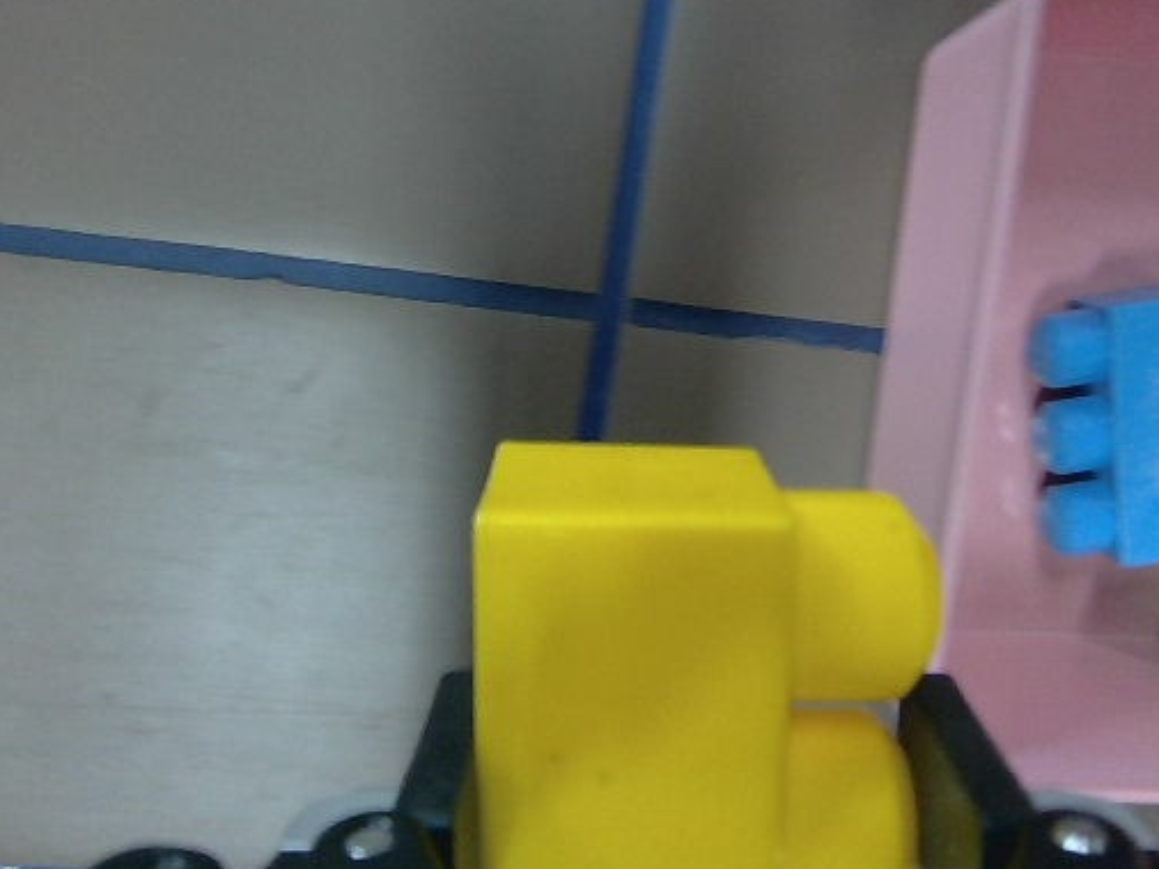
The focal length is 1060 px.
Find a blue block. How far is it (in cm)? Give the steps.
Location: (1132, 354)
Edges: (1121, 291), (1136, 564)
Size in the image = √((1136 - 1121)² + (564 - 291)²) = 273 px
Actual size ≈ 10.0 cm
Depth = focal length · actual size / size in the image = 1060 · 10.0 / 273 = 38.8 cm
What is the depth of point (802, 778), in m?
0.14
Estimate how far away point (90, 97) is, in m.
0.38
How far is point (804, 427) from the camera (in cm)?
40.9
